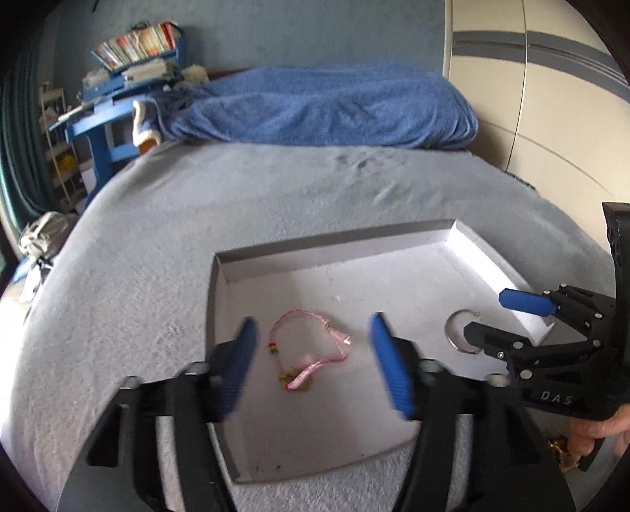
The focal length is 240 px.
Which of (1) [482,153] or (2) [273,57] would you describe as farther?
(1) [482,153]

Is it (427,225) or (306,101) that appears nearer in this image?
(427,225)

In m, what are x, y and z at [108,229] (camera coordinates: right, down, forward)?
(-0.345, -0.052, 0.294)

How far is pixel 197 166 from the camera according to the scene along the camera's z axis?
0.531m

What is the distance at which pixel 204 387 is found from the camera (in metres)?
0.064

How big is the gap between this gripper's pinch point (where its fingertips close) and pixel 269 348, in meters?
0.067

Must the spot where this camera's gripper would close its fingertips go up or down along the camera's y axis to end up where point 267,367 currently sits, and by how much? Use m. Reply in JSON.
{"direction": "down", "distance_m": 0.044}

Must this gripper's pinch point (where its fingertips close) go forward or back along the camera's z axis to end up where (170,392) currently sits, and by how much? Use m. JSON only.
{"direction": "back", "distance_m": 0.073}

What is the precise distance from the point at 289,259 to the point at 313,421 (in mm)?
150

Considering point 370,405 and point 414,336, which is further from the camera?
point 414,336

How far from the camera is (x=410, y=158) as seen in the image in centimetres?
65.2

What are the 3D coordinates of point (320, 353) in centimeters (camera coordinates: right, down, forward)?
(0.4, 7.1, 17.6)

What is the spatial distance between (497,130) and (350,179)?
1440mm

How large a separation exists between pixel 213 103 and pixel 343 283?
0.860 meters

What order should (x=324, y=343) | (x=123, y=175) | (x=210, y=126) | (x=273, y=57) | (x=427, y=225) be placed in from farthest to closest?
(x=273, y=57) → (x=210, y=126) → (x=123, y=175) → (x=427, y=225) → (x=324, y=343)

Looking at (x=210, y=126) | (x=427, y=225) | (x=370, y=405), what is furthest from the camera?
(x=210, y=126)

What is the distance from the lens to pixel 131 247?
0.268 m

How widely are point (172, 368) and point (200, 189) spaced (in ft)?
1.195

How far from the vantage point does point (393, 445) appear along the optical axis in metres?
0.118

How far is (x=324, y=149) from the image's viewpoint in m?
0.723

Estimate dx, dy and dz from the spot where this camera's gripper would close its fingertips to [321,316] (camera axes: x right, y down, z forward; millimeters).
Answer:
(5, 13, 74)

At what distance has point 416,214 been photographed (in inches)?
14.61

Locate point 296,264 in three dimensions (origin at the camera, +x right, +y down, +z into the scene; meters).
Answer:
(-0.019, 0.004, 0.244)

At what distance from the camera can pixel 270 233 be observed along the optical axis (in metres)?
0.310

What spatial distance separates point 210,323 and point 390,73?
1.205 metres

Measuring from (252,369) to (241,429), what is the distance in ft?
0.158

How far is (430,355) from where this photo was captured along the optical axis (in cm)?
17.1
